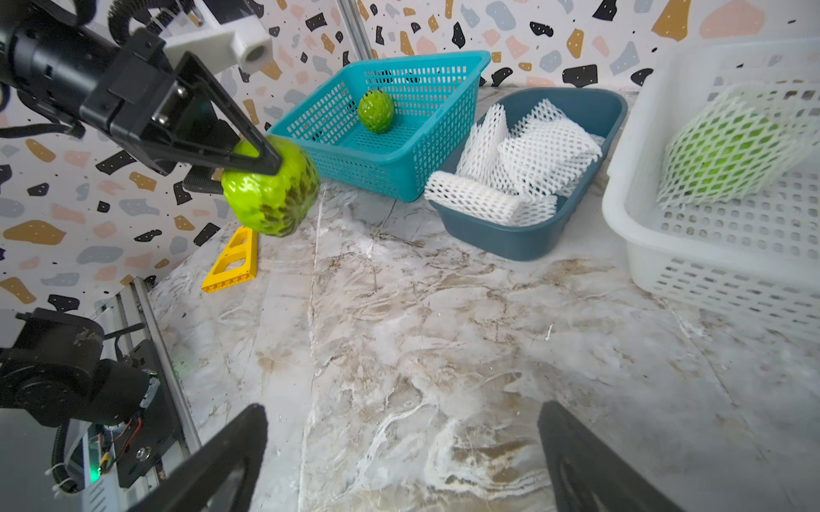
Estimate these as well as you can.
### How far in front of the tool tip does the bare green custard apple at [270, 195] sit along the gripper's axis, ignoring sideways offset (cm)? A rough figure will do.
Around 14 centimetres forward.

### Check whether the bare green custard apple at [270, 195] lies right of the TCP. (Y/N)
N.

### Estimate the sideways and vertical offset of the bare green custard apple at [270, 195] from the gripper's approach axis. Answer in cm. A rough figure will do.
Shift 10 centimetres left and 3 centimetres up.

